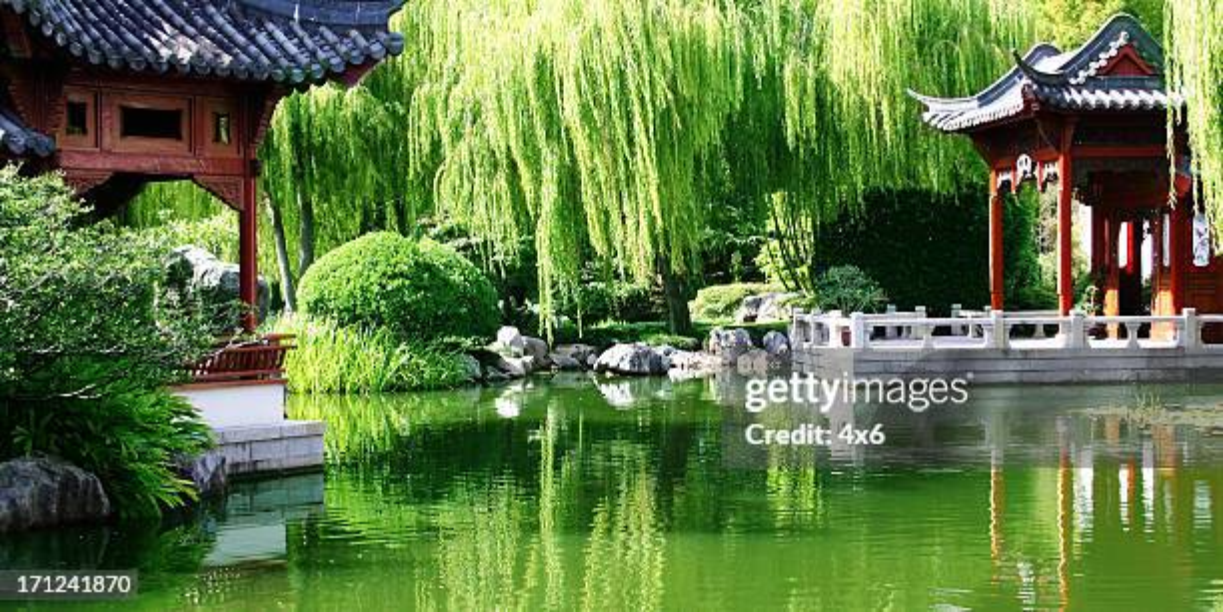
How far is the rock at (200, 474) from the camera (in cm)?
1139.1
